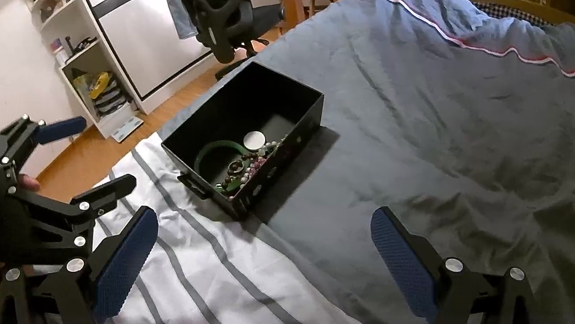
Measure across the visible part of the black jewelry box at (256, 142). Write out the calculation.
Real span ≈ 13.3 cm
Endpoints: (207, 100), (285, 166)
Span in the image = √((285 - 207)² + (166 - 100)²) = 102 px
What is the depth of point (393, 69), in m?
0.36
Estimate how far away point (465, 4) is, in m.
0.39
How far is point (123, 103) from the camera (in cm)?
200.3
